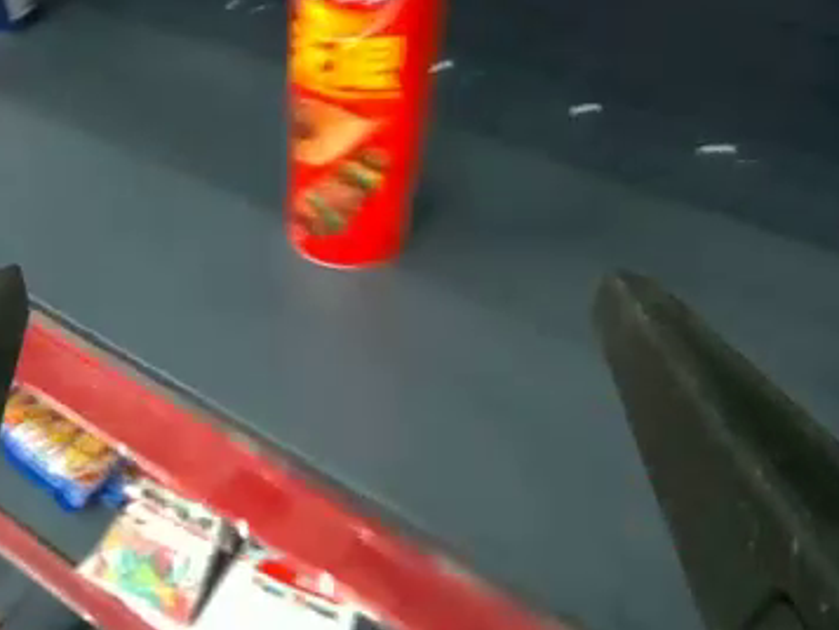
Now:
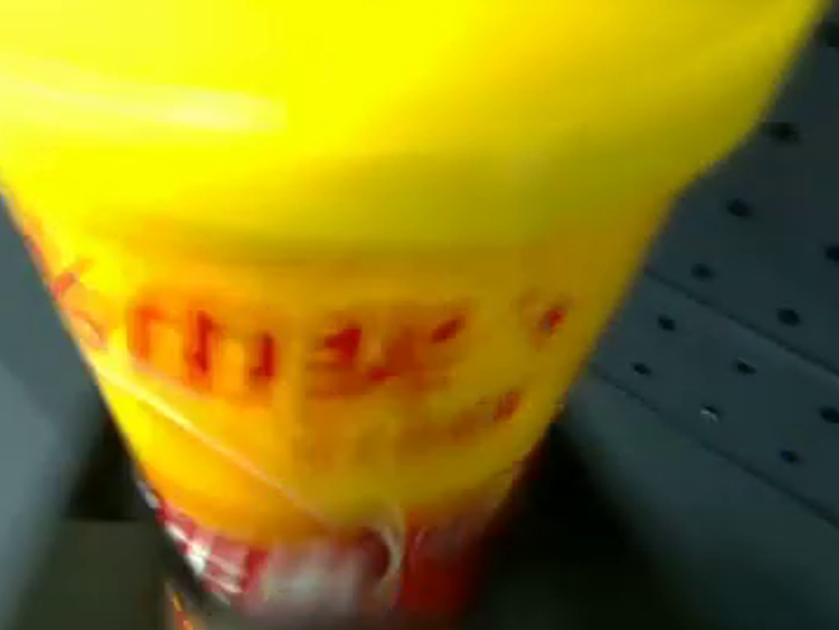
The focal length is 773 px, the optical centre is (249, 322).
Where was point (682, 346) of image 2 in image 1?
[483, 87]
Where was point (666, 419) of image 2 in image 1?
[483, 132]
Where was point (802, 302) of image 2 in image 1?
[526, 44]
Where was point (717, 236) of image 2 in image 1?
[487, 22]
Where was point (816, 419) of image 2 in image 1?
[545, 104]
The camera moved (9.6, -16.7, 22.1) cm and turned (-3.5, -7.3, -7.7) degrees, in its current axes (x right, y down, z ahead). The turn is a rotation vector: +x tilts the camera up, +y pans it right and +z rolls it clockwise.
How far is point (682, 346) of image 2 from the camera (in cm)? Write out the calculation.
In image 1: (483, 87)
Lens distortion: small
Without the rotation = (483, 87) rotated by (3.5, 7.3, 7.7) degrees = (637, 64)
Parallax in y = 64 - 346 = -282 px
Pixels from centre = 64 - 322 = -258 px
Depth = (focal length * move down - pixels from centre * move ahead) / parallax = (773 * (-16.7) - (-258) * 22.1) / (-282) = (-12909.1 - (-5701.8)) / (-282) = -7207.3 / (-282) = 25.6 cm
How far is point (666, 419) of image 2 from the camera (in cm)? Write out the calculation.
In image 1: (483, 132)
Lens distortion: small
Without the rotation = (483, 132) rotated by (3.5, 7.3, 7.7) degrees = (629, 112)
Parallax in y = 112 - 419 = -307 px
Pixels from centre = 112 - 322 = -210 px
Depth = (focal length * move down - pixels from centre * move ahead) / parallax = (773 * (-16.7) - (-210) * 22.1) / (-307) = (-12909.1 - (-4641)) / (-307) = -8268.1 / (-307) = 26.9 cm
